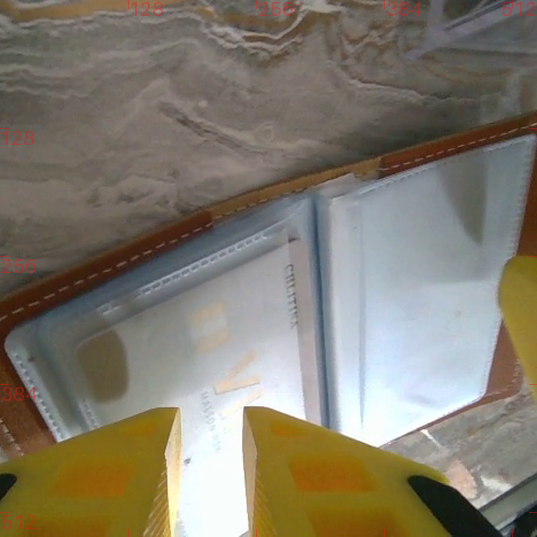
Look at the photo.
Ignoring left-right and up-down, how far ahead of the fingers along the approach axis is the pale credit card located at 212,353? 1.7cm
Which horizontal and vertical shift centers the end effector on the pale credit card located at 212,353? 0.0cm to the right, 0.7cm up
